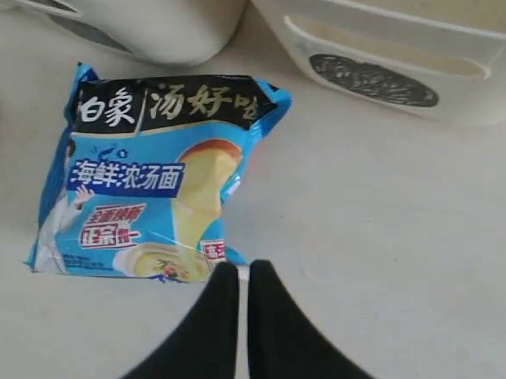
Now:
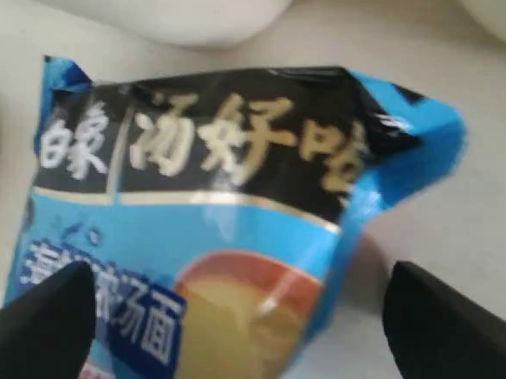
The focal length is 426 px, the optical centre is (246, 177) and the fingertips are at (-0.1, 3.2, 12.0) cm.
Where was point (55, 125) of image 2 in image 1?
[90, 100]
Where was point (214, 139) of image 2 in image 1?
[195, 102]
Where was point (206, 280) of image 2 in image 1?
[195, 153]
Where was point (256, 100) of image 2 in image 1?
[214, 87]
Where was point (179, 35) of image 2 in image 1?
[164, 59]
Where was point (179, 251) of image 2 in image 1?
[179, 147]
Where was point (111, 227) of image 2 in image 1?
[133, 147]
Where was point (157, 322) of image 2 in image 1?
[167, 176]
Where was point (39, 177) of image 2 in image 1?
[79, 128]
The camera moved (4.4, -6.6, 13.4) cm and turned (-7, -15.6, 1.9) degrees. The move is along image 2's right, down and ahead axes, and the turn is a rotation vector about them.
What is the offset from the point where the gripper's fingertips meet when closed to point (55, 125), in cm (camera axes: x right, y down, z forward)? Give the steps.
In image 1: (90, 100)
Lens distortion: small
With the camera's turn undone = (90, 100) rotated by (7, 15.6, -1.9) degrees = (207, 54)
Parallax in x = 207 − 55 = 152 px
Pixels from centre = 207 − 246 = -39 px
Depth = (focal length × move right − pixels from centre × move ahead) ÷ parallax = (426 × 4.4 − (-39) × 13.4) ÷ 152 = (1874.4 − (-522.6)) ÷ 152 = 2397 ÷ 152 = 15.8 cm
Right of the camera = (x − centre x) × depth ÷ focal length = (55 − 246) × 15.8 ÷ 426 = -7.1 cm
Down from the camera = (y − centre y) × depth ÷ focal length = (125 − 177) × 15.8 ÷ 426 = -1.9 cm
From the fingertips = (right, down, depth) − fingertips = (-7.1, -1.9, 15.8) − (-0.1, 3.2, 12.0) = (-7.0, -5.1, 3.8) cm
Between the fingers? no
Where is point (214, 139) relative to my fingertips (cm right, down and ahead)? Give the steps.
In image 1: (195, 102)
Lens distortion: small
With the camera's turn undone = (195, 102) rotated by (7, 15.6, -1.9) degrees = (309, 46)
Parallax in x = 309 − 214 = 95 px
Pixels from centre = 309 − 246 = 63 px
Depth = (focal length × move right − pixels from centre × move ahead) ÷ parallax = (426 × 4.4 − 63 × 13.4) ÷ 95 = (1874.4 − 844.2) ÷ 95 = 1030.2 ÷ 95 = 10.8 cm
Right of the camera = (x − centre x) × depth ÷ focal length = (214 − 246) × 10.8 ÷ 426 = -0.8 cm
Down from the camera = (y − centre y) × depth ÷ focal length = (139 − 177) × 10.8 ÷ 426 = -1.0 cm
From the fingertips = (right, down, depth) − fingertips = (-0.8, -1.0, 10.8) − (-0.1, 3.2, 12.0) = (-0.7, -4.2, -1.2) cm
Between the fingers? no
